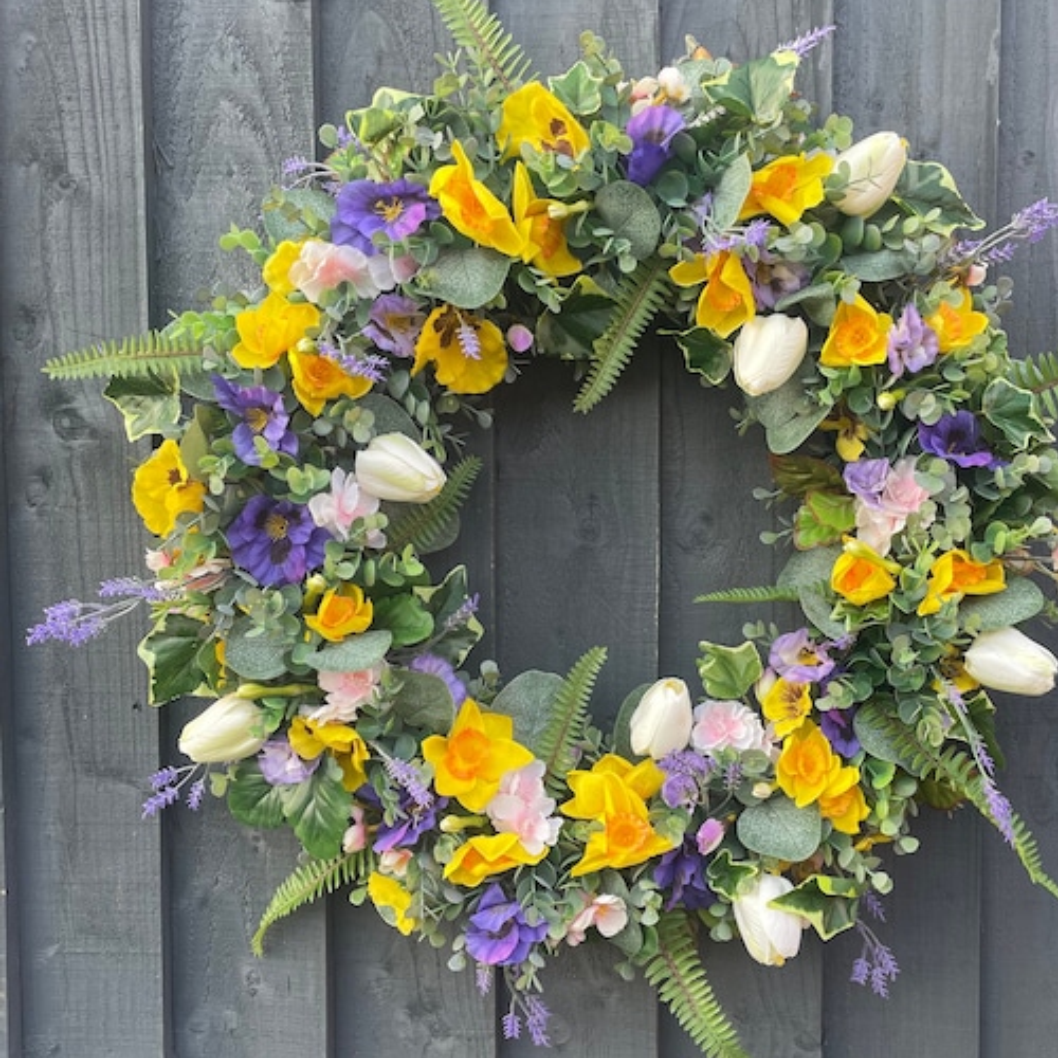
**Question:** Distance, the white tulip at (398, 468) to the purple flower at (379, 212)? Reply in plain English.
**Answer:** About 13.6 cm.

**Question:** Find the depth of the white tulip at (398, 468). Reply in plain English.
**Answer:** About 95.1 cm.

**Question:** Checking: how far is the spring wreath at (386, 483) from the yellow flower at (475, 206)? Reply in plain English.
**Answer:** About 15.4 cm.

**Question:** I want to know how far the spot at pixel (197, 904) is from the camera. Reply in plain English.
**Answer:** About 108.0 cm.

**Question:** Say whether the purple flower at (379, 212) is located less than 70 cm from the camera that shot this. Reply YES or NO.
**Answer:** NO

